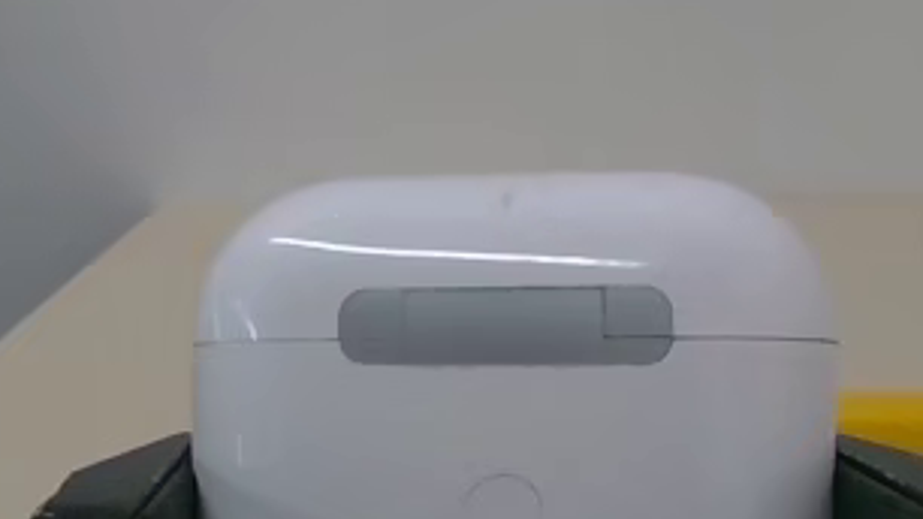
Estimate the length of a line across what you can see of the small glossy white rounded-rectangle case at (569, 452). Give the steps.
Real size: about 4.8 cm
Endpoints: (194, 452), (834, 452)
Size in pixels = 834 - 194 = 640 px
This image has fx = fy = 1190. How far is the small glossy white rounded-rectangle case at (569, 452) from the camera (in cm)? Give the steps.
Depth = focal length * real size / size in pixels = 1190 * 4.8 / 640 = 8.9 cm
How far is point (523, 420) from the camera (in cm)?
8.6
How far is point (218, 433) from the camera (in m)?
0.091
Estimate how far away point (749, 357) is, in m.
0.086
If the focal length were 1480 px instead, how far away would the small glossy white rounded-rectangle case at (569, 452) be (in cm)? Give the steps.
Depth = focal length * real size / size in pixels = 1480 * 4.8 / 640 = 11.1 cm
